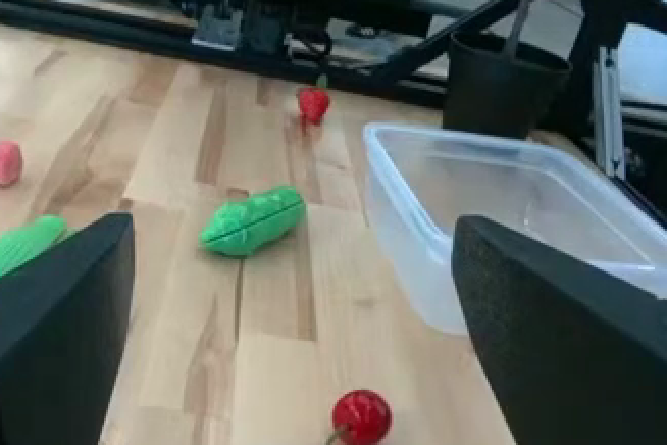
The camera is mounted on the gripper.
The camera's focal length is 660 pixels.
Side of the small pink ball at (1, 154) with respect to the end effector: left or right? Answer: Left!
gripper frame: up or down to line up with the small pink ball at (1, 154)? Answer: Shift down.
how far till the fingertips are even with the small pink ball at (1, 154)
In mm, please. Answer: About 311mm, forward only.
